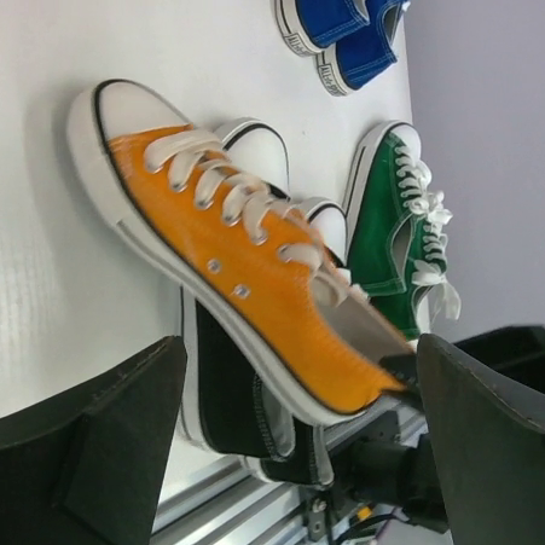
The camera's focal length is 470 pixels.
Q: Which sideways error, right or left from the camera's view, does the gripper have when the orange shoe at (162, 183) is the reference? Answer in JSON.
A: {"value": "right"}
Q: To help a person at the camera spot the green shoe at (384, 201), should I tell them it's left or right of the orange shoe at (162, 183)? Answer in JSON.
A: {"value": "right"}
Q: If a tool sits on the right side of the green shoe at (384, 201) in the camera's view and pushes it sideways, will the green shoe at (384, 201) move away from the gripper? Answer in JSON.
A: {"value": "no"}
